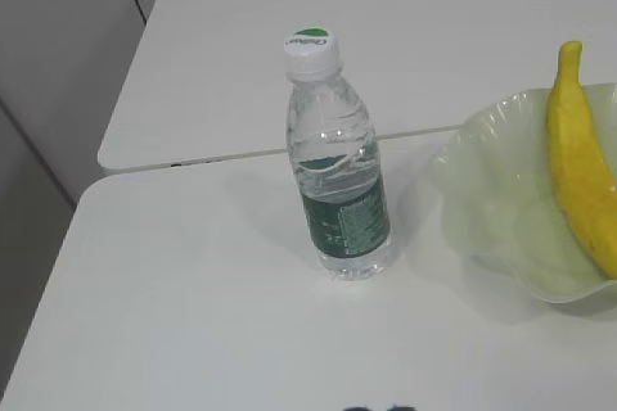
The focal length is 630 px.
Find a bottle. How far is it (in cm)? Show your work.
Location: (330, 131)
Opposite edges: (291, 162), (376, 145)
Size in pixels = sqrt((376 - 291)**2 + (162 - 145)**2) = 87 px
Physical size ~ 5.5 cm
Depth = focal length * physical size / size in pixels = 630 * 5.5 / 87 = 39.8 cm
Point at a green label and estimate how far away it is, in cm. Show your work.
Location: (347, 230)
Opposite edges: (310, 230), (385, 213)
Size in pixels = sqrt((385 - 310)**2 + (230 - 213)**2) = 77 px
Physical size ~ 5.3 cm
Depth = focal length * physical size / size in pixels = 630 * 5.3 / 77 = 43.4 cm
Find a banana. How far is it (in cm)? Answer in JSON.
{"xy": [604, 221], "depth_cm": 42.0}
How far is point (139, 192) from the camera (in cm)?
57.5
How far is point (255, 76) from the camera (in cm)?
68.0
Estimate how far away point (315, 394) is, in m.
0.409
